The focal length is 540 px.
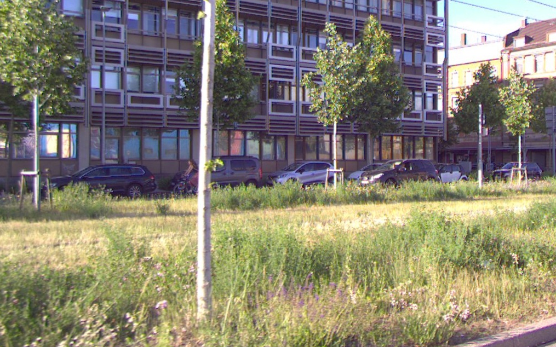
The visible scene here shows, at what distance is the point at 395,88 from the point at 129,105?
17.3 meters

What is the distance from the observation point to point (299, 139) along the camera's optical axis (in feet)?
149

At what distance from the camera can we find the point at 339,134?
4427 cm

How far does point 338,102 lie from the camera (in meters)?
19.6

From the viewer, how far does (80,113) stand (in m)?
31.8

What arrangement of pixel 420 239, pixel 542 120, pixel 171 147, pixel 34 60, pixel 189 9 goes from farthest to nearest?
pixel 542 120, pixel 171 147, pixel 34 60, pixel 420 239, pixel 189 9

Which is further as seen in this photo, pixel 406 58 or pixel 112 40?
pixel 406 58

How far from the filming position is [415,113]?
1867 inches

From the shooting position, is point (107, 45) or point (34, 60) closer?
point (34, 60)

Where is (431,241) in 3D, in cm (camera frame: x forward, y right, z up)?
(658, 191, -81)

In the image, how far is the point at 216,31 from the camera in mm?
28969

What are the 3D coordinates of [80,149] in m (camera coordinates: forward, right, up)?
(32.85, -11.54, 1.38)

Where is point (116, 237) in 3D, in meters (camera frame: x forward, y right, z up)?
(6.59, -1.88, -0.72)

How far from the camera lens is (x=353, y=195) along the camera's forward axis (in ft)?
55.5

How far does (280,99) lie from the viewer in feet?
136

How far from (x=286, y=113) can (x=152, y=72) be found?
10027 millimetres

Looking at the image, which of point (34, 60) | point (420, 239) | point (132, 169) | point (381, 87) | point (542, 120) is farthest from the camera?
point (542, 120)

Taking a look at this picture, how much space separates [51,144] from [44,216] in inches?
867

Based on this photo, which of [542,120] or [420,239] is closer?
[420,239]

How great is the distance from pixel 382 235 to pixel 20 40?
11.4 m

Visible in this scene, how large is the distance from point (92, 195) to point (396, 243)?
9.96 m

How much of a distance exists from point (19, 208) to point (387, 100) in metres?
24.5

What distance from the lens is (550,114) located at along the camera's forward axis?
42.5 metres
